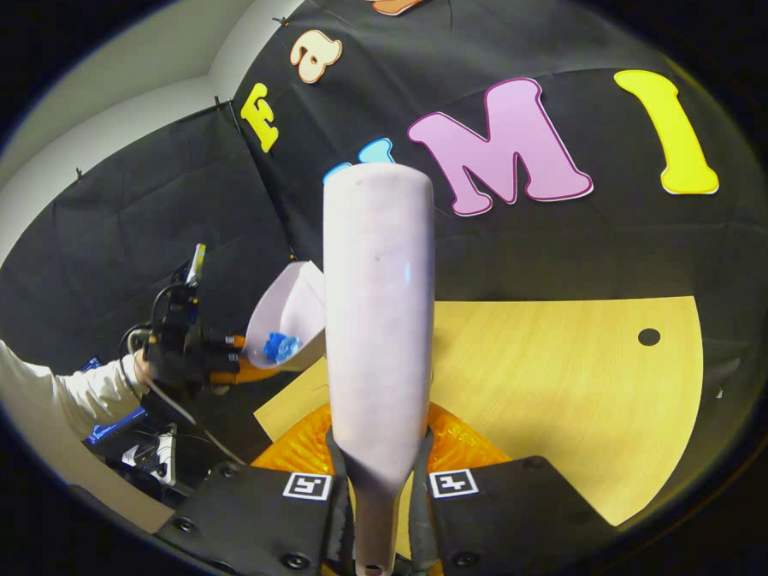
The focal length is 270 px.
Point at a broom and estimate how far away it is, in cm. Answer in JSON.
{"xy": [378, 317], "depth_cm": 8.4}
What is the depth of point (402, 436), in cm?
8.8
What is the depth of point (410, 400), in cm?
8.8
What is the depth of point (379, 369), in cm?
8.5
